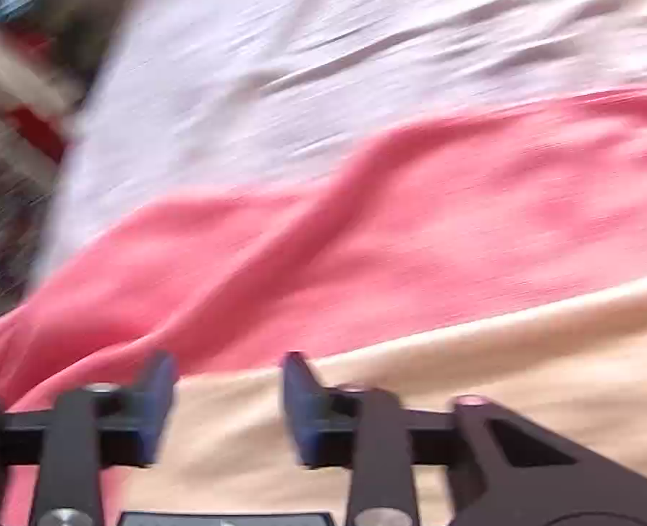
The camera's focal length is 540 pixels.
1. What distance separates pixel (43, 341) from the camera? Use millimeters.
244 mm.
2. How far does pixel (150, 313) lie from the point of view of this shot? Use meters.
0.240 m.
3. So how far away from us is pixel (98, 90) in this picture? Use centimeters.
40.7 cm.
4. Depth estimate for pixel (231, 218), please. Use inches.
10.1 in.
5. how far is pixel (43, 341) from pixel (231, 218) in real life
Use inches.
4.5 in.
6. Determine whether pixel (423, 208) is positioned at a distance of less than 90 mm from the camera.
No.
